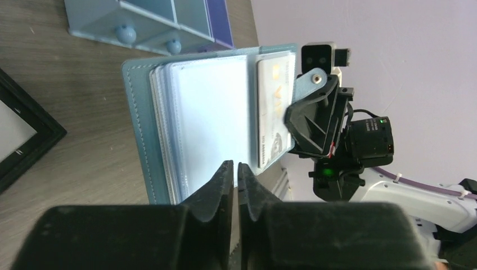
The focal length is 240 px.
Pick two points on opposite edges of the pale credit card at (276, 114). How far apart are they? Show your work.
Physical span ≈ 8.6 cm
Endpoints: (276, 57), (276, 157)
Span in pixels = 157 - 57 = 100 px
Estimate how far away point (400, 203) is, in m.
0.376
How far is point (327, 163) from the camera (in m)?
0.378
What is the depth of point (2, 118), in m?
0.160
